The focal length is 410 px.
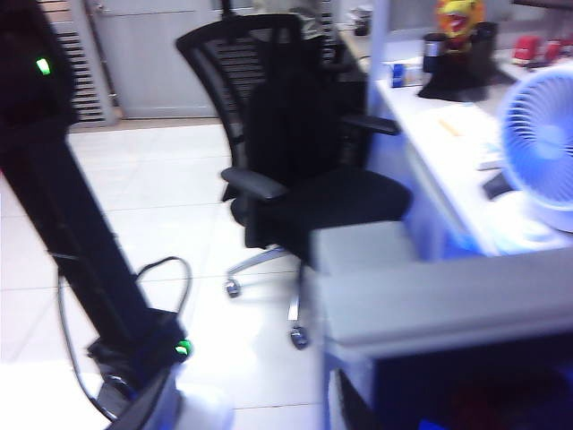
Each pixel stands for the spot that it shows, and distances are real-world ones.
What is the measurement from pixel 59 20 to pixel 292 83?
2033mm

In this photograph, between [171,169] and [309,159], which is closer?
[309,159]

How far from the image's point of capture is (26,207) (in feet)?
0.971

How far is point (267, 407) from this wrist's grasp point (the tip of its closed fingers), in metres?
1.143

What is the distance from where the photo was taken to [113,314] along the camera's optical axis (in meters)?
0.341

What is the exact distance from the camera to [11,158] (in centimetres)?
27.4

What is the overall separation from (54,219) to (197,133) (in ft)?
8.411

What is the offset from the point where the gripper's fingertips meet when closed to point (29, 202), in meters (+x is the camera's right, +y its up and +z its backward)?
(-0.179, 0.045, -0.198)

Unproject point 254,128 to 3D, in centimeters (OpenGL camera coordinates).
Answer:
(-10.2, 23.5, -112.3)

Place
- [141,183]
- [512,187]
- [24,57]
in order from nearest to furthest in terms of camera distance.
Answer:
[24,57] < [512,187] < [141,183]

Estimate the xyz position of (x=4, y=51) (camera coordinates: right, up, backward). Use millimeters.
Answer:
(-186, 105, -263)

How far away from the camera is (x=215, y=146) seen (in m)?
2.559

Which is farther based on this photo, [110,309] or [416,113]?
[416,113]

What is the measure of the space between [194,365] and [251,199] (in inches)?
21.93

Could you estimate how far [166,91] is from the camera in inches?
110.78

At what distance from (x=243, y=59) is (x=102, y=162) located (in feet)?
5.449

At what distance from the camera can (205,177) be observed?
2235 mm

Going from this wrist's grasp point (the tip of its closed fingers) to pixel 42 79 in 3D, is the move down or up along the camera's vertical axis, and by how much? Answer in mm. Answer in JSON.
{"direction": "up", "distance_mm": 131}

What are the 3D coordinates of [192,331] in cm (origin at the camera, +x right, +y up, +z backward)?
(-33.1, -39.3, -136.7)

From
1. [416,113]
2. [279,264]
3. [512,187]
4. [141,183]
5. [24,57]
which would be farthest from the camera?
[141,183]

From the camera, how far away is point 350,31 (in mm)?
1897

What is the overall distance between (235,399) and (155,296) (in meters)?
0.533

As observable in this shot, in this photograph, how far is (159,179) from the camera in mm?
2253

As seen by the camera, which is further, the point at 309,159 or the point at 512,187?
the point at 309,159

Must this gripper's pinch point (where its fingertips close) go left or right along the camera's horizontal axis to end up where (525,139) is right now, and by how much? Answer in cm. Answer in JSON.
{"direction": "right", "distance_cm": 31.9}

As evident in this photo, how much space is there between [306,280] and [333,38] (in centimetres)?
114.1

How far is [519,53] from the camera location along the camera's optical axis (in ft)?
3.827
